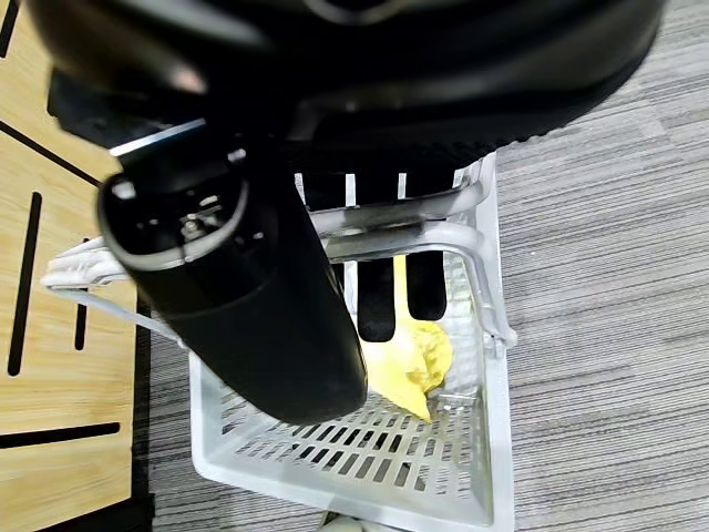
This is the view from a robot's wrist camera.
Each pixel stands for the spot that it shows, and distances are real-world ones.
As the crow flies, pixel x=263, y=426 to pixel x=154, y=68 is 0.358 metres.
The real-world distance between pixel x=398, y=211 and pixel x=605, y=442 is approximately 0.616 metres.
Pixel x=444, y=295 and pixel x=460, y=232 are 0.038 metres apart.
From the lens, pixel x=671, y=131 is about 0.637 metres away.
As far as I can tell, pixel x=460, y=232 is 0.098 metres from the camera.
Relative to the camera, pixel x=263, y=426 sits at a depth of 0.344 metres.
Between pixel x=444, y=295 and pixel x=398, y=211, the object deeper in the scene is pixel x=444, y=295.
The distance from the camera to pixel x=154, y=68 is 0.044 metres.
